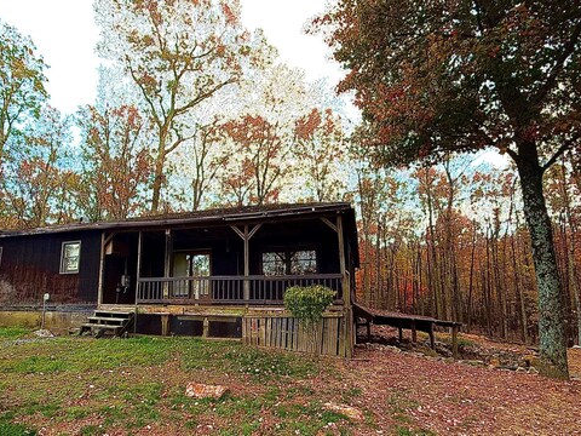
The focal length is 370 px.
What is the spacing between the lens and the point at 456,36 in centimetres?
938

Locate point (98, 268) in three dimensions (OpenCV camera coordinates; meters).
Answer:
(-7.11, 1.86, 13.29)

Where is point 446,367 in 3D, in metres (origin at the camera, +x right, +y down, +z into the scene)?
(3.80, 3.68, 9.48)

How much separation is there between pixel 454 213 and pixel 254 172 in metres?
14.0

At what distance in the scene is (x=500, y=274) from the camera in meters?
27.3

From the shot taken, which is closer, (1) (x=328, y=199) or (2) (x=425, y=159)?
(2) (x=425, y=159)

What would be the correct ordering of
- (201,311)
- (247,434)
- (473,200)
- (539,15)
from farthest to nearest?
(473,200), (201,311), (539,15), (247,434)

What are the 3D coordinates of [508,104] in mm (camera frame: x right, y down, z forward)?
(5338, -2785, 9576)

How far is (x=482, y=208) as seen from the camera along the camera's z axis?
2767 centimetres

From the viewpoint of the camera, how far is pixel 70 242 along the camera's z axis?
13.9m

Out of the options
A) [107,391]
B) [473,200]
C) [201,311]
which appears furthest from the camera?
[473,200]

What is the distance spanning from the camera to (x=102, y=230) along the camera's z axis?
520 inches

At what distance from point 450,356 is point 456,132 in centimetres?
833

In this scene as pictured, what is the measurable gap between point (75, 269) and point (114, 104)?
50.3 ft

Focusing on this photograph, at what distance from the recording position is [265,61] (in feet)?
81.3

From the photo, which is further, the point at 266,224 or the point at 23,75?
the point at 23,75

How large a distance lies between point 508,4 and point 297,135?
17497 millimetres

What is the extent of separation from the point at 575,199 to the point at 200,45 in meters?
24.4

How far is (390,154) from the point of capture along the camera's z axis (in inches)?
461

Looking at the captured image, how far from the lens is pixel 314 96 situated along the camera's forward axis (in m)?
26.0

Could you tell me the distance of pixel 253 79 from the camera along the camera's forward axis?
24.7 m

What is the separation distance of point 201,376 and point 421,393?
407cm

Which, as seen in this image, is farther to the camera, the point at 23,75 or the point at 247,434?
the point at 23,75
